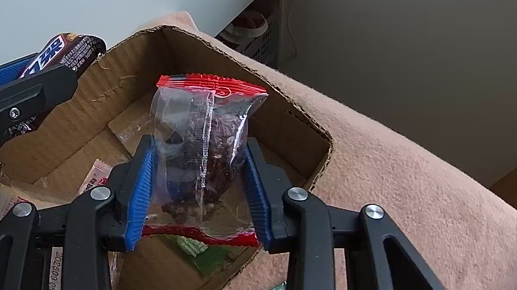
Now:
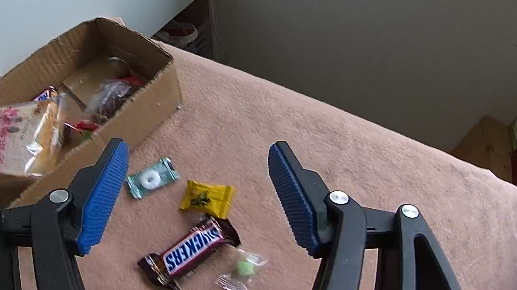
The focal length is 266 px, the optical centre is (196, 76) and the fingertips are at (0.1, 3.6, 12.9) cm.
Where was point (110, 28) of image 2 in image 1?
[187, 42]
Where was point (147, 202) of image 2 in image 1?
out of view
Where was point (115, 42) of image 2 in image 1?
[197, 66]
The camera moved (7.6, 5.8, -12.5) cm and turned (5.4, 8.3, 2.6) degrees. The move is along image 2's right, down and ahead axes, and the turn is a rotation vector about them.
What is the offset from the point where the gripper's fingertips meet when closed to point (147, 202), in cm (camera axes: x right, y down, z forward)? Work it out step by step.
Match in image 1: out of view, so can't triangulate
Depth ≈ 21.5 cm
Right of the camera ≈ -4.4 cm
Down from the camera ≈ 11.2 cm
Offset = (right, down, depth) − fingertips = (-4.4, 11.2, 21.5) − (0.1, 3.6, 12.9) = (-4.5, 7.6, 8.6) cm
Would closing now pinch that exact spot? no
